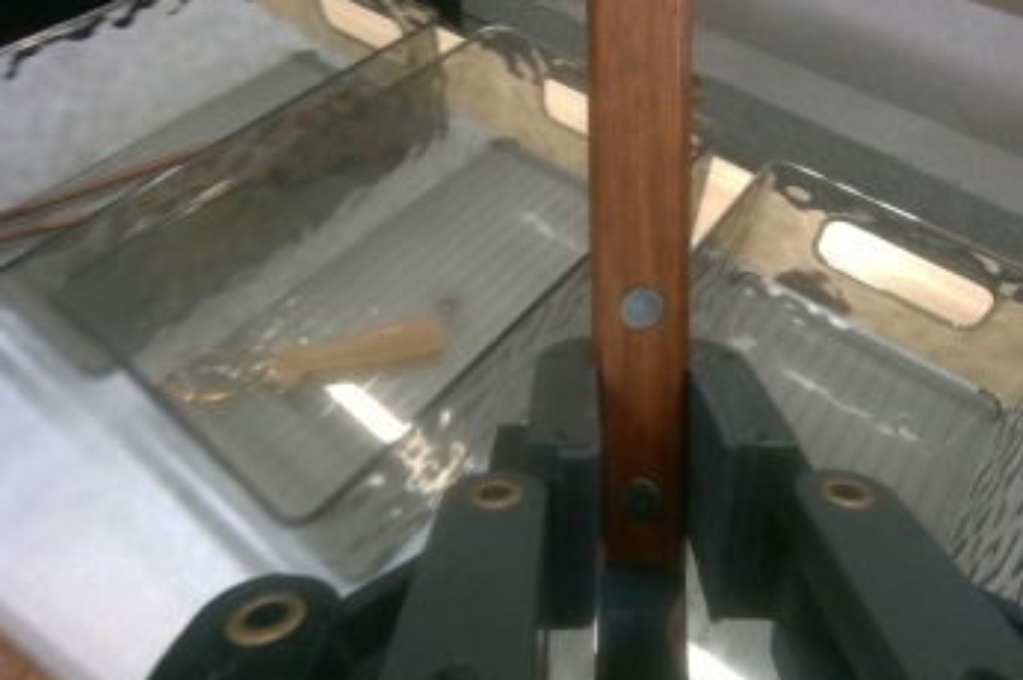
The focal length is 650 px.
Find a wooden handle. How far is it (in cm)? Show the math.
Position in the image: (406, 338)
Edges: (277, 371), (441, 332)
Span in pixels = sqrt((441 - 277)^2 + (371 - 332)^2) = 169 px
Physical span: about 7.9 cm
Distance = focal length * physical span / span in pixels = 650 * 7.9 / 169 = 30.4 cm
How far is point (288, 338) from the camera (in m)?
0.326
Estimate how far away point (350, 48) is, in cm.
45.3
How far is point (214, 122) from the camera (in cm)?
42.6
